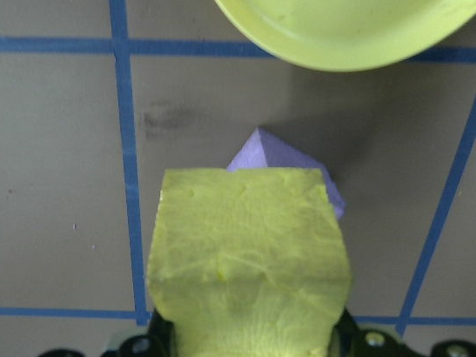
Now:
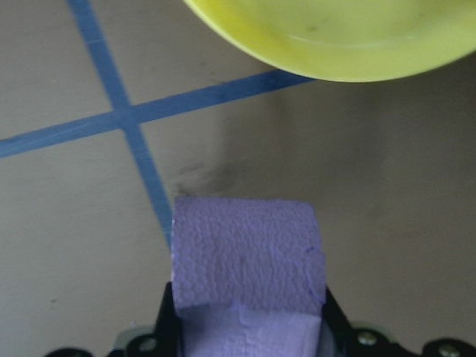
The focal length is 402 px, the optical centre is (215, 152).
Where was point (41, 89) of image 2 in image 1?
[57, 3]
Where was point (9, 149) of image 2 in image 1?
[14, 46]
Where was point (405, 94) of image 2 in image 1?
[336, 88]
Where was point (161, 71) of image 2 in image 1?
[159, 17]
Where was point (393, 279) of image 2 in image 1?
hidden
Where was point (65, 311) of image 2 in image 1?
[18, 202]
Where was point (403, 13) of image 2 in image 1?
[347, 25]
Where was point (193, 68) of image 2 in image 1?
[185, 22]
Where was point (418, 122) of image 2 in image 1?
[339, 112]
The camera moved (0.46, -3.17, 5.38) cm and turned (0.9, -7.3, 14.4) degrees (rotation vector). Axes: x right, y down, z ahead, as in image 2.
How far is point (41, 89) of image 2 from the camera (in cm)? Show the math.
Match in image 1: (57, 3)
Lens distortion: small
With the camera's turn undone = (57, 3) rotated by (-0.9, 7.3, -14.4) degrees = (85, 52)
Disparity in x = 85 − 41 = 44 px
Pixels from centre = 85 − 215 = -130 px
Depth = (focal length × move right − pixels from centre × move ahead) / disparity = (402 × 0.46 − (-130) × 5.38) / 44 = (184.92 − (-699.4)) / 44 = 884.32 / 44 = 20.1 cm
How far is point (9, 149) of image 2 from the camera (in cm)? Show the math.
Match in image 1: (14, 46)
Lens distortion: small
With the camera's turn undone = (14, 46) rotated by (-0.9, 7.3, -14.4) degrees = (57, 102)
Disparity in x = 57 − 9 = 48 px
Pixels from centre = 57 − 215 = -158 px
Depth = (focal length × move right − pixels from centre × move ahead) / disparity = (402 × 0.46 − (-158) × 5.38) / 48 = (184.92 − (-850.04)) / 48 = 1034.96 / 48 = 21.6 cm
